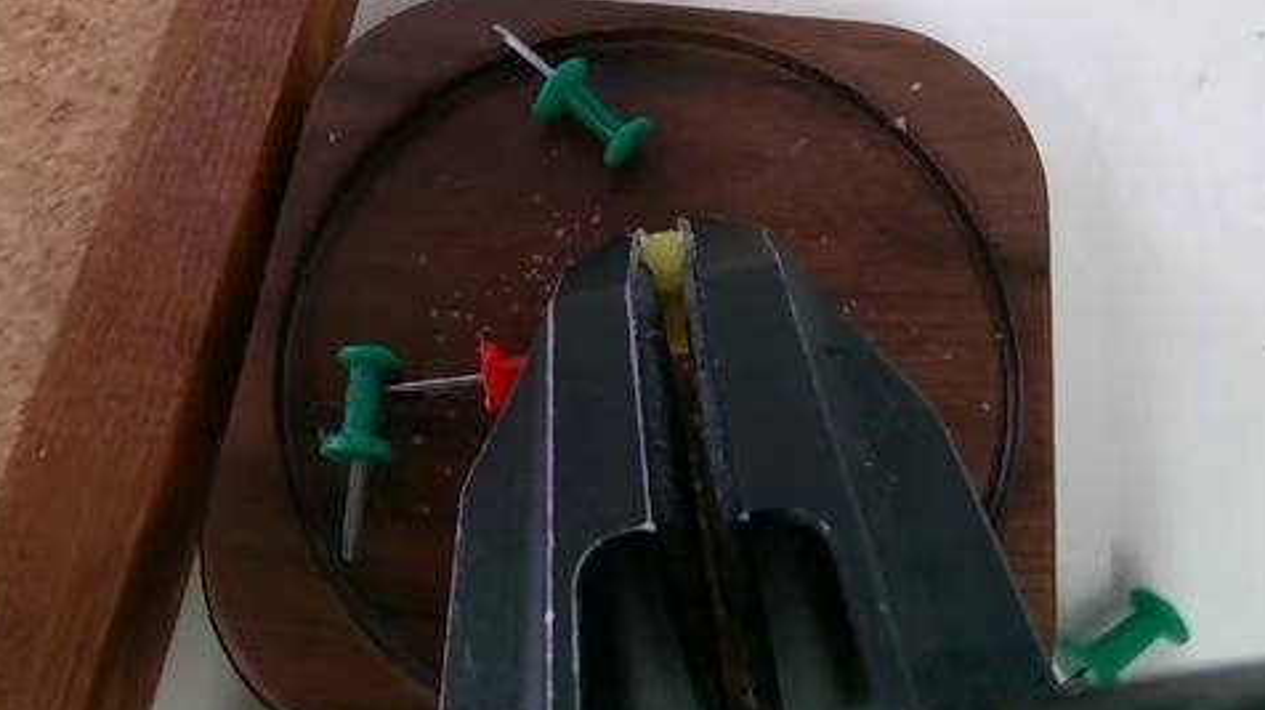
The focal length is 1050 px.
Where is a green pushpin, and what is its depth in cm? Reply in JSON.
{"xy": [564, 97], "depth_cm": 13.5}
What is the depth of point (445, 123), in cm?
13.4
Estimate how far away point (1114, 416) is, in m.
0.12
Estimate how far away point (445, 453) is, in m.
0.12
